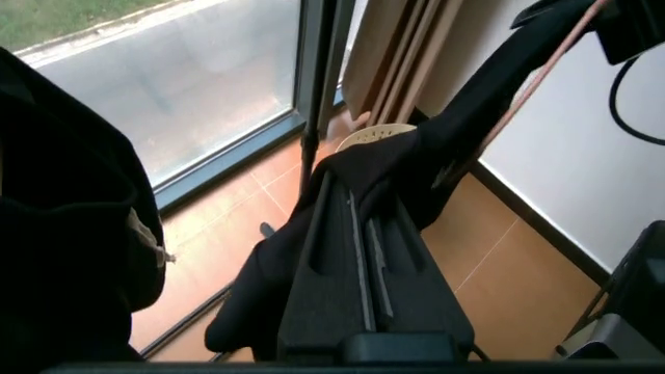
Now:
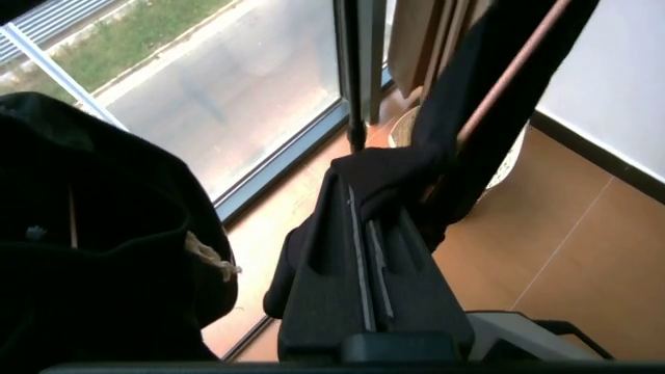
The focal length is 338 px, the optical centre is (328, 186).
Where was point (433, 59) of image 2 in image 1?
[382, 89]
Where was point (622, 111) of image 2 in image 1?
[532, 162]
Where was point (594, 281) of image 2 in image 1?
[497, 308]
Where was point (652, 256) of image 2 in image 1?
[542, 289]
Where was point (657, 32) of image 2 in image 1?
[560, 102]
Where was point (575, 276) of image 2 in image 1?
[481, 303]
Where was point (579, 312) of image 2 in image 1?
[482, 336]
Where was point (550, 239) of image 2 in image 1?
[464, 268]
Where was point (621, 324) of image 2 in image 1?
[514, 348]
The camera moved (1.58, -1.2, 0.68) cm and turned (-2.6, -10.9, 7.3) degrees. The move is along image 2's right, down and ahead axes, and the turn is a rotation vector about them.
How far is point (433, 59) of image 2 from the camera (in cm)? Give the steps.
Same point in image 1: (382, 89)
Lens distortion: small
With the camera's turn undone = (382, 89) rotated by (2.6, 10.9, -7.3) degrees = (437, 56)
Parallax in x = 437 − 433 = 4 px, too small to triangulate
Depth by eye ≈ 119.5 cm
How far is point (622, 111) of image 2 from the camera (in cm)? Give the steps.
Same point in image 1: (532, 162)
Lens distortion: small
With the camera's turn undone = (532, 162) rotated by (2.6, 10.9, -7.3) degrees = (627, 107)
Parallax in x = 627 − 622 = 5 px, too small to triangulate
Depth by eye ≈ 113.1 cm
